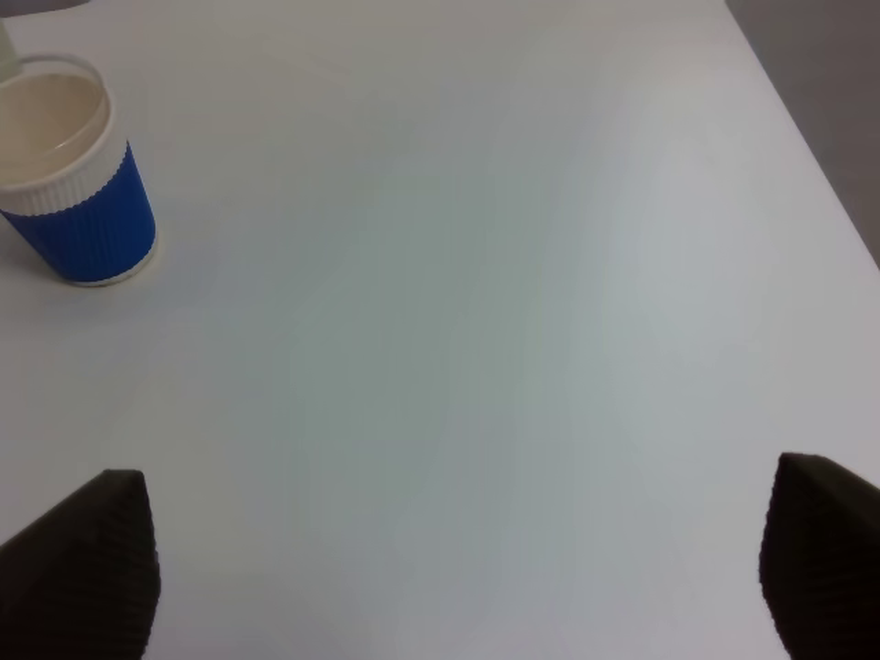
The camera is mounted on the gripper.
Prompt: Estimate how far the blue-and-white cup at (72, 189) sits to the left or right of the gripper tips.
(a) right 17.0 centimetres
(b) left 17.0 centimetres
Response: (b)

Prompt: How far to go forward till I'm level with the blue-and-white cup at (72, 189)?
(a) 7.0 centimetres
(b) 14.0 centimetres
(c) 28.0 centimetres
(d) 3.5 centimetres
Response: (c)

